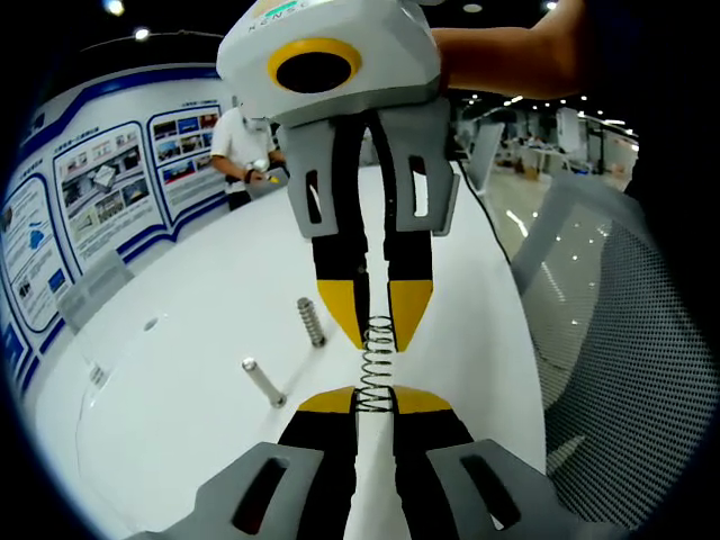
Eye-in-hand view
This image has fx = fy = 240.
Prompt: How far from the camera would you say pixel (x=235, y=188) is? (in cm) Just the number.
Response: 131.8

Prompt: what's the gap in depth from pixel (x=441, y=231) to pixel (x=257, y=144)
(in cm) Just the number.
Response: 111.7

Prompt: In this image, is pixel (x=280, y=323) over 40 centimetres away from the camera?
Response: No.

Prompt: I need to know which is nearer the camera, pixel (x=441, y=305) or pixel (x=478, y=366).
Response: pixel (x=478, y=366)

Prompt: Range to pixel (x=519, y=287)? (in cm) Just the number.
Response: 30.4

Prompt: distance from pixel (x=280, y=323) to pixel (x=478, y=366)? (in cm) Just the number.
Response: 23.2

